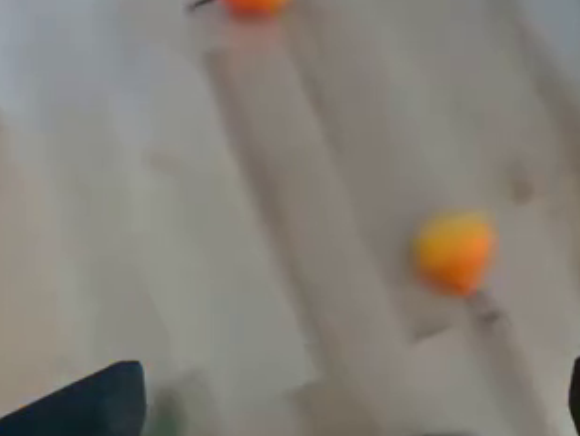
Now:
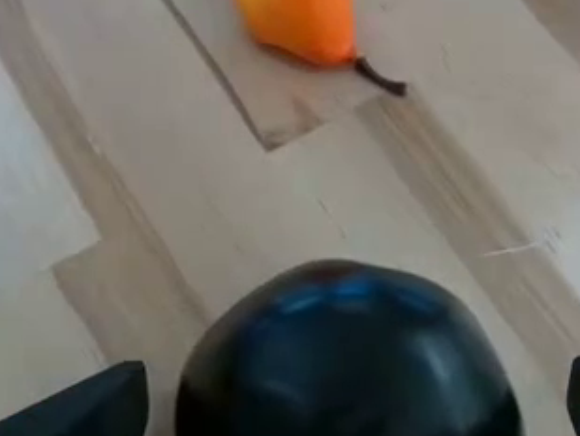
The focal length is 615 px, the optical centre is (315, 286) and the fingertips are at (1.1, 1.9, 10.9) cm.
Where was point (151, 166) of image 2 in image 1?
[349, 338]
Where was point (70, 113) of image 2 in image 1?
[307, 296]
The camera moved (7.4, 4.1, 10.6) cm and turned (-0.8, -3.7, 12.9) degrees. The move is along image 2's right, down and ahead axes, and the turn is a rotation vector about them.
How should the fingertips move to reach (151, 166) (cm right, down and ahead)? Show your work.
Match in image 1: (349, 338)
Lens distortion: small
Corrected for the turn = (349, 338) rotated by (0.8, 3.7, -12.9) degrees = (399, 316)
Disparity in x = 399 − 151 = 248 px
Pixels from centre = 399 − 315 = 84 px
Depth = (focal length × move right − pixels from centre × move ahead) ÷ disparity = (615 × 7.4 − 84 × 10.6) ÷ 248 = (4551 − 890.4) ÷ 248 = 3660.6 ÷ 248 = 14.8 cm
Right of the camera = (x − centre x) × depth ÷ focal length = (151 − 315) × 14.8 ÷ 615 = -3.9 cm
Down from the camera = (y − centre y) × depth ÷ focal length = (166 − 286) × 14.8 ÷ 615 = -2.9 cm
Offset = (right, down, depth) − fingertips = (-3.9, -2.9, 14.8) − (1.1, 1.9, 10.9) = (-5.0, -4.8, 3.9) cm
If I closed now, would that point be between the fingertips? no
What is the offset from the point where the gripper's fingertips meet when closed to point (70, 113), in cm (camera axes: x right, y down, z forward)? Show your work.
Match in image 1: (307, 296)
Lens distortion: small
Corrected for the turn = (307, 296) rotated by (0.8, 3.7, -12.9) degrees = (348, 285)
Disparity in x = 348 − 70 = 278 px
Pixels from centre = 348 − 315 = 33 px
Depth = (focal length × move right − pixels from centre × move ahead) ÷ disparity = (615 × 7.4 − 33 × 10.6) ÷ 278 = (4551 − 349.8) ÷ 278 = 4201.2 ÷ 278 = 15.1 cm
Right of the camera = (x − centre x) × depth ÷ focal length = (70 − 315) × 15.1 ÷ 615 = -6.0 cm
Down from the camera = (y − centre y) × depth ÷ focal length = (113 − 286) × 15.1 ÷ 615 = -4.2 cm
Offset = (right, down, depth) − fingertips = (-6.0, -4.2, 15.1) − (1.1, 1.9, 10.9) = (-7.1, -6.1, 4.2) cm
If I closed now, would that point be between the fingertips? no
